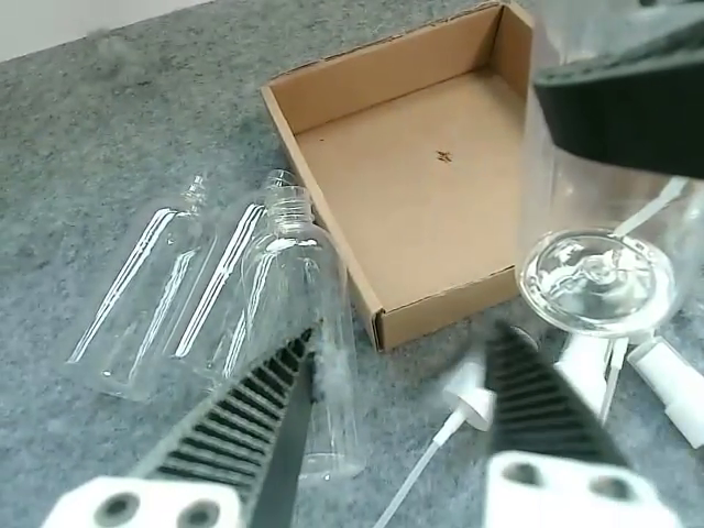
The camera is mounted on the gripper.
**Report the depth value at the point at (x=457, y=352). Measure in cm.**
22.4cm or so.

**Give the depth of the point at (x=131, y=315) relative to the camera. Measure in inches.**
I'd say 9.8in.

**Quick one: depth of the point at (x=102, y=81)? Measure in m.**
Looks like 0.347m.

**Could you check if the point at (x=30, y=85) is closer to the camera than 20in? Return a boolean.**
True

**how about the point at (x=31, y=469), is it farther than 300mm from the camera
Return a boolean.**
False

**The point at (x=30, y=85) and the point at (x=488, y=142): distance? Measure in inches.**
It comes to 12.5in.

